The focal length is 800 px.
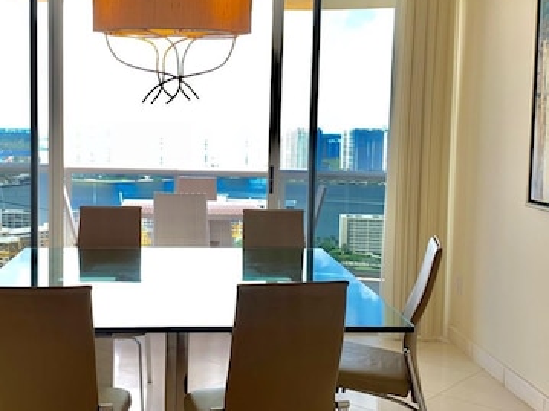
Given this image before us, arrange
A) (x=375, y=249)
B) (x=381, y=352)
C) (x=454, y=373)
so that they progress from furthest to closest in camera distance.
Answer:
1. (x=375, y=249)
2. (x=454, y=373)
3. (x=381, y=352)

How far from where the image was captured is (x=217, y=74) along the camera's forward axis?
19.5 ft

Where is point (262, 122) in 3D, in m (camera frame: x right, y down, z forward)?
(-0.08, -0.56, 5.44)

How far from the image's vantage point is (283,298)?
2.10 metres

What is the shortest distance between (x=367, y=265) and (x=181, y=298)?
2667 mm

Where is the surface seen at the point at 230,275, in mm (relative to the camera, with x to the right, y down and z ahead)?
(-175, 275, 3139)

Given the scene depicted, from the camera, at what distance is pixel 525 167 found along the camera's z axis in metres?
3.98

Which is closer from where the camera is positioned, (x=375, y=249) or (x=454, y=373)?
(x=454, y=373)

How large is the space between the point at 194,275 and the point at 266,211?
0.95m

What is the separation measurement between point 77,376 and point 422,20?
3.50 metres

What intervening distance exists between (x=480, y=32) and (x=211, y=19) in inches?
97.8

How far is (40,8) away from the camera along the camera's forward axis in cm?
476

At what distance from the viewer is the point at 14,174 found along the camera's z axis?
488 cm

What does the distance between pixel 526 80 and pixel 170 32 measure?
1999 millimetres

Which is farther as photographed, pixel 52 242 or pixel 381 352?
pixel 52 242

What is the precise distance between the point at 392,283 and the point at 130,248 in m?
1.89

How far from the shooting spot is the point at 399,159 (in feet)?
16.3

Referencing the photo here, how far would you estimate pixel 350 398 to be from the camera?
156 inches

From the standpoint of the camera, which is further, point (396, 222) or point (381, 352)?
point (396, 222)

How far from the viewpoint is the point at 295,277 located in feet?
10.4

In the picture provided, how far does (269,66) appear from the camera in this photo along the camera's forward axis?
4.94 meters

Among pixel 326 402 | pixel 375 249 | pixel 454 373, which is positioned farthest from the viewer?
pixel 375 249

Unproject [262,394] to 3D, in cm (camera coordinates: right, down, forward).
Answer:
(-3, 51, 216)
